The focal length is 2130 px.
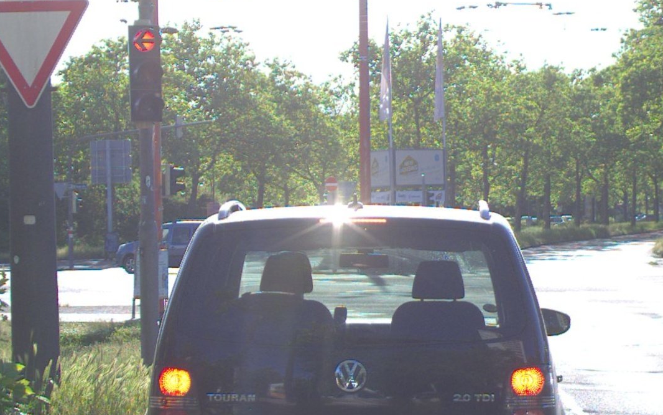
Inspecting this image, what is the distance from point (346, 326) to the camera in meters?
9.79

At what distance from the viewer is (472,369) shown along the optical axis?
26.2 feet

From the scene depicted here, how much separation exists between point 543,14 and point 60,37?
24817 mm

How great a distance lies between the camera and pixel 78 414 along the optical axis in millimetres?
13847

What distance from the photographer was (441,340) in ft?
26.1

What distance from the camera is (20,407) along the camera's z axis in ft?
42.0

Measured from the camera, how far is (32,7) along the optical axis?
47.9 feet

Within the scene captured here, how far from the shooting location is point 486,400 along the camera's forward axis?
7986 mm

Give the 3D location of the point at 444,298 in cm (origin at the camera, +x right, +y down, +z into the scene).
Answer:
(43, 34, 805)

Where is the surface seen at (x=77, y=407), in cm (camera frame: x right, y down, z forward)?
(-164, 128, 1386)

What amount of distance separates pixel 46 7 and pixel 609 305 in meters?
28.4

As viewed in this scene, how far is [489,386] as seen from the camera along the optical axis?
7955 millimetres

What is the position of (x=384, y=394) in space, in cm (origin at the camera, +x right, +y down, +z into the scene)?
(20, 70, 796)

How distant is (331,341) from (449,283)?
137 cm

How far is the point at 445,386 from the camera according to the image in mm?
7992
